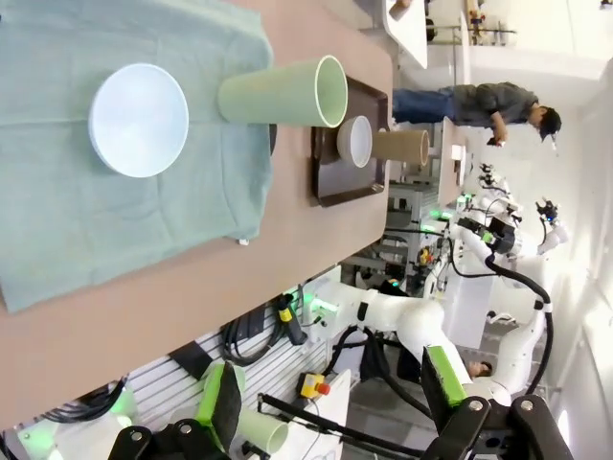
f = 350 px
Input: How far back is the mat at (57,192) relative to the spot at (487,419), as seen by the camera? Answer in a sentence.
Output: The depth offset of the mat at (57,192) relative to the spot at (487,419) is 18.0 centimeters.
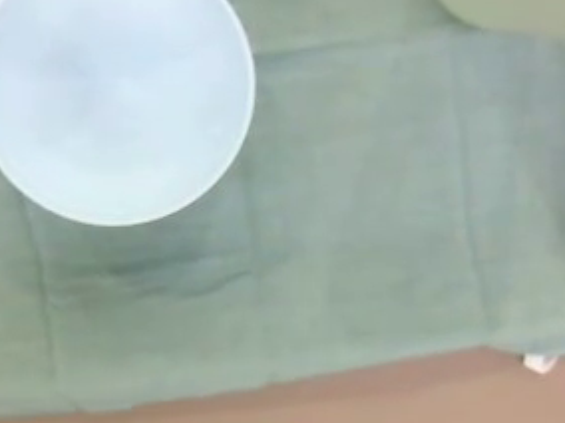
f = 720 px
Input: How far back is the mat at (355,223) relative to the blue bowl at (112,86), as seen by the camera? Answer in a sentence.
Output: The depth offset of the mat at (355,223) relative to the blue bowl at (112,86) is 6.7 centimeters.
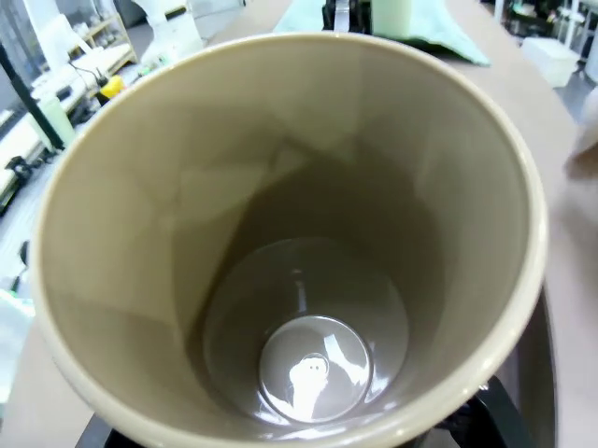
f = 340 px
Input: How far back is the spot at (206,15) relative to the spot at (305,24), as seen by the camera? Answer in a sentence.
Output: The depth offset of the spot at (206,15) relative to the spot at (305,24) is 308.0 centimeters.
